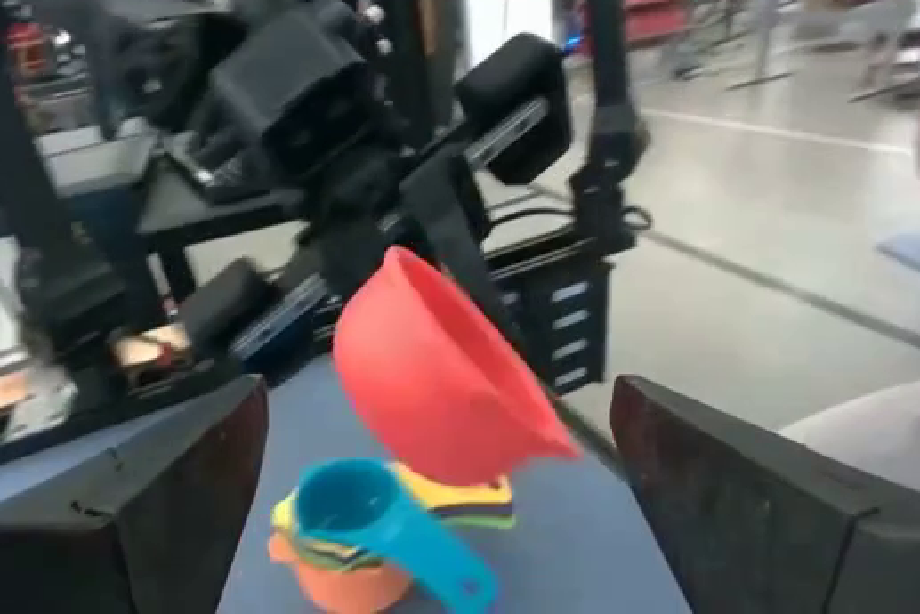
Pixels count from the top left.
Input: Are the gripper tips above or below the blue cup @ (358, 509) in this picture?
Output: Above.
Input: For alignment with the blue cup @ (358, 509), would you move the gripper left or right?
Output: left
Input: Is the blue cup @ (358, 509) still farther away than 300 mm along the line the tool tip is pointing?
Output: No.
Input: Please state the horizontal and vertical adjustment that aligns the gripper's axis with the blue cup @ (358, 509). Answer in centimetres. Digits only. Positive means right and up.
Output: [-3.0, -19.2]
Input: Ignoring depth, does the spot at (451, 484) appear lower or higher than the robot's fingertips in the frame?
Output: Lower.
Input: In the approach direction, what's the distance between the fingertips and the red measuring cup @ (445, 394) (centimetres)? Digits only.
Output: 1.4
